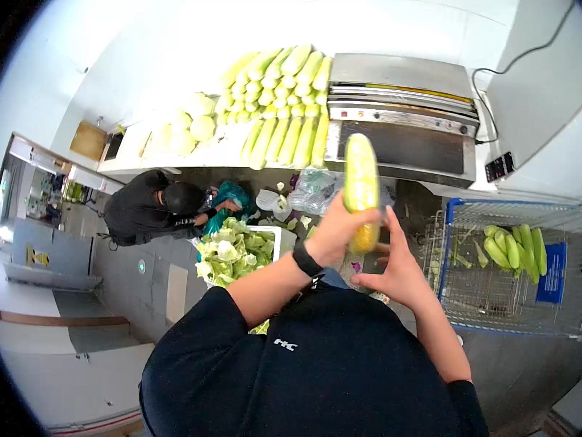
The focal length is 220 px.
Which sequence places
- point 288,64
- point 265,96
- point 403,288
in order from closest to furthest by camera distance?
point 403,288
point 288,64
point 265,96

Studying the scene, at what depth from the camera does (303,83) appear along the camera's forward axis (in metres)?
0.650

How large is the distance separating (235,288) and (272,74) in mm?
662

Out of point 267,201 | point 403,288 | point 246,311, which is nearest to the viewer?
point 403,288

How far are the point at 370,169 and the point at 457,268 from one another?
0.811 meters

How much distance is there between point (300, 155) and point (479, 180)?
64.8cm

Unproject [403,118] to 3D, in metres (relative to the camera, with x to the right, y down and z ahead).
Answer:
(0.336, -0.310, 0.568)

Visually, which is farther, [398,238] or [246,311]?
[246,311]

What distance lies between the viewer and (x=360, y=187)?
33.8cm

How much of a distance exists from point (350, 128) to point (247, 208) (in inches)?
48.57

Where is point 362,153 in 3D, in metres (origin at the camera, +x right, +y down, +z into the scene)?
(0.110, -0.102, 0.326)

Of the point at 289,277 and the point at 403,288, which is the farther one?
the point at 289,277

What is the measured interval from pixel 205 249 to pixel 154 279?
1.378 metres

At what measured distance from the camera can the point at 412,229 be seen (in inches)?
51.31

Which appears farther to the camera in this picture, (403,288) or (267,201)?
(267,201)

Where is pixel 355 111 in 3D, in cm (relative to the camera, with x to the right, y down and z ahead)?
(19.8, -34.0, 62.9)

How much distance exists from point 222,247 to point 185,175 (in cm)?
51.5

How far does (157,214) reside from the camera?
108.8cm

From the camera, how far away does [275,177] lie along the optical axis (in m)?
1.790

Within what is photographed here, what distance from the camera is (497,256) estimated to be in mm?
681

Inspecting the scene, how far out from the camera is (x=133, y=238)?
116.6 cm

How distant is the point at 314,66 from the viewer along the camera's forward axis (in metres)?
0.641

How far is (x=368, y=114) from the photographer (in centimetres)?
61.4
